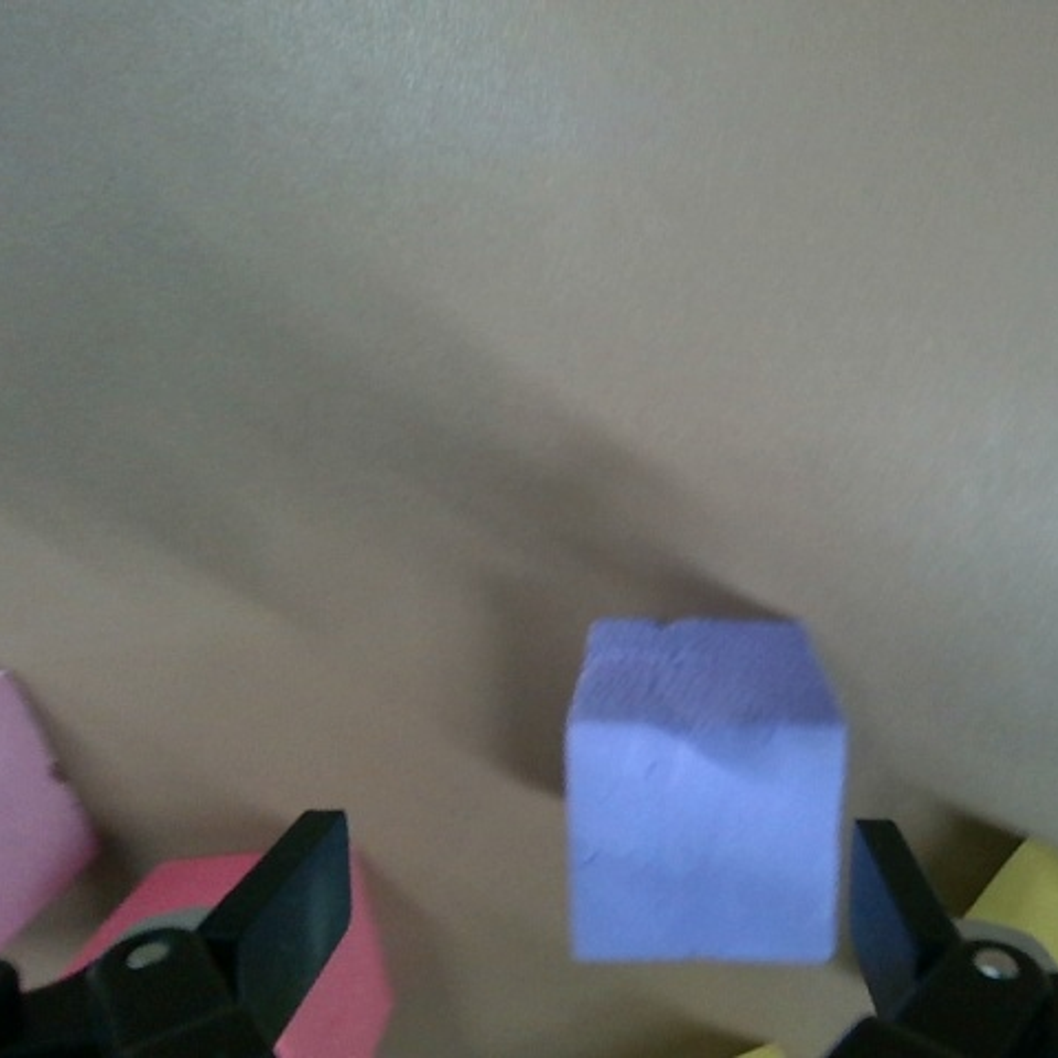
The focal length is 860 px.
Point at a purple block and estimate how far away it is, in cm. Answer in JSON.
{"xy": [704, 739], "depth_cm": 17.1}
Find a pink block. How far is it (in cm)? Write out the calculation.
Pixel: (18, 838)
Opposite edges: (19, 688), (19, 931)
Size in the image = 931 - 688 = 243 px
True size ≈ 6.5 cm
Distance from the camera = focal length * true size / size in the image = 860 * 6.5 / 243 = 23.0 cm
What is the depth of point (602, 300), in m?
0.214
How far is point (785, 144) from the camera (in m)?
0.203
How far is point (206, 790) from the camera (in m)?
0.251
